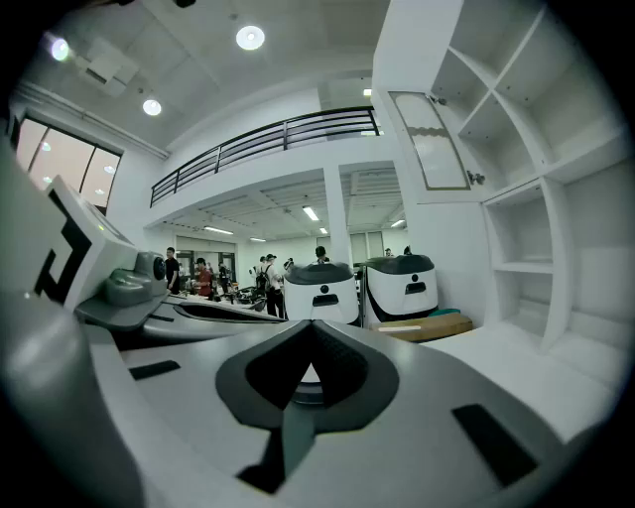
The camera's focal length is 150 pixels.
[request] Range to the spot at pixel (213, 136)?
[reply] The spot at pixel (213, 136) appears at a camera distance of 8.7 feet.
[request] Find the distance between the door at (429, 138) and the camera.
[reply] The estimated depth of the door at (429, 138) from the camera is 1.4 feet.
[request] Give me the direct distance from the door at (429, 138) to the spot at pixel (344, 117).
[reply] The segment joining the door at (429, 138) and the spot at pixel (344, 117) has a length of 8.1 feet.
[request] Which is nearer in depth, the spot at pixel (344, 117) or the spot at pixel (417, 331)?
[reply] Of the spot at pixel (344, 117) and the spot at pixel (417, 331), the shallower in depth is the spot at pixel (417, 331).
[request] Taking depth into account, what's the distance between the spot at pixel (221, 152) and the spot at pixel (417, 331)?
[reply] A straight line from the spot at pixel (221, 152) to the spot at pixel (417, 331) would be 13.1 feet long.
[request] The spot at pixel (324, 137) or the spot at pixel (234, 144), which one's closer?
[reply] From the camera's viewpoint, the closer of the spot at pixel (234, 144) and the spot at pixel (324, 137) is the spot at pixel (324, 137).
